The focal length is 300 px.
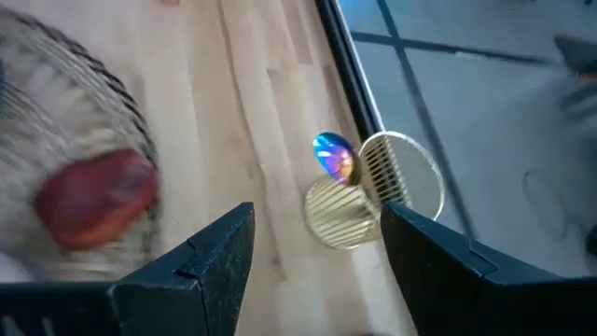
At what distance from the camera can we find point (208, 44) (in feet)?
1.116

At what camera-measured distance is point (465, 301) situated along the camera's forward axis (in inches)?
2.59

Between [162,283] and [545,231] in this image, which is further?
[545,231]

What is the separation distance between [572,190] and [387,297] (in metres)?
2.248

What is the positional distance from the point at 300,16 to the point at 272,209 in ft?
0.886

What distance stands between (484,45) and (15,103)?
2629 millimetres

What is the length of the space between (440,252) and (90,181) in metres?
0.210

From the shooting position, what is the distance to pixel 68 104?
26.0cm

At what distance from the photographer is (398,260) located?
9.5cm

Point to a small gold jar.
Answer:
(374, 190)

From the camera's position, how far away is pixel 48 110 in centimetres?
25.3

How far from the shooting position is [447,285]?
0.072 meters

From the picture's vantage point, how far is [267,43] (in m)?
0.370

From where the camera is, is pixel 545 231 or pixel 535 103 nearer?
pixel 545 231

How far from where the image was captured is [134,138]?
0.268 m

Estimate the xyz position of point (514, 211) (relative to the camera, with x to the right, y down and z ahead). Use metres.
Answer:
(1.163, 0.243, 1.620)

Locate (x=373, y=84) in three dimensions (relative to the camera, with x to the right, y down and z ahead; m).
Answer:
(0.405, -0.437, 1.629)

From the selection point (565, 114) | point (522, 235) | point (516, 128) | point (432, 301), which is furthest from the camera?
point (565, 114)
